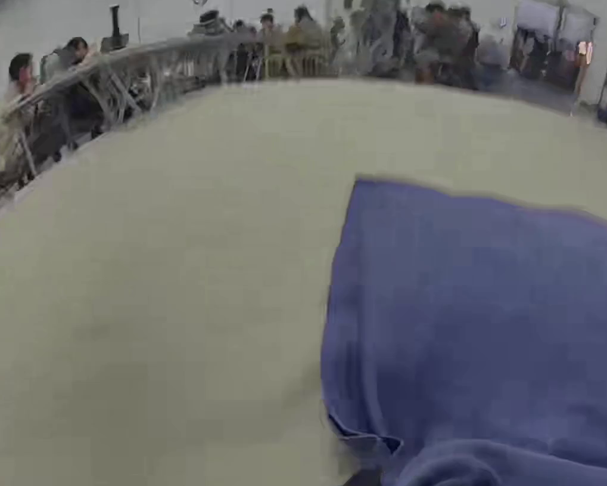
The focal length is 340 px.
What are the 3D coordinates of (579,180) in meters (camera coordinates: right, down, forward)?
(0.423, -0.128, 0.418)

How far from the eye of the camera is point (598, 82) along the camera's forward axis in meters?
4.721

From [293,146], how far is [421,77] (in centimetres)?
402.5

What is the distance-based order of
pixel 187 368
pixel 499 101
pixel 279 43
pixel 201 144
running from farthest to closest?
pixel 279 43
pixel 499 101
pixel 201 144
pixel 187 368

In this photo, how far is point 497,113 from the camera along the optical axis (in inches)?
31.99

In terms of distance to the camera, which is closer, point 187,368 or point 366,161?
point 187,368

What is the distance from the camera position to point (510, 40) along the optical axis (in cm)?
505.7

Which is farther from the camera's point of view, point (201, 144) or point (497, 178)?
point (201, 144)

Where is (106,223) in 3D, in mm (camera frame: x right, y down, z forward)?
(-261, -39, 416)

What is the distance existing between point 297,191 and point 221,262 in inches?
5.45

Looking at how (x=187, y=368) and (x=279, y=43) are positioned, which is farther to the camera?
(x=279, y=43)

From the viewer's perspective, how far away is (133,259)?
330mm

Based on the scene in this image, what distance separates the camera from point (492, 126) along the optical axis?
670 millimetres

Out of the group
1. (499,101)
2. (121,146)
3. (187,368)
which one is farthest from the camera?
(499,101)

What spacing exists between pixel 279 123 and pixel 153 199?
1.111ft

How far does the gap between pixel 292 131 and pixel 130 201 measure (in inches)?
12.19

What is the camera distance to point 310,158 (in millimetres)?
487

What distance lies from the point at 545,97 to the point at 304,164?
6.849 metres

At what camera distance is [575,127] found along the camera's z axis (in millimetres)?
794

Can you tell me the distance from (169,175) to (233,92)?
822 mm

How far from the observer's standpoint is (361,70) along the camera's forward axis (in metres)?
3.442

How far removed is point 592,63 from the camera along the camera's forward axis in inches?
181.08

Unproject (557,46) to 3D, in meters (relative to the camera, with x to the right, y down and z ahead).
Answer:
(4.579, -4.413, 4.915)
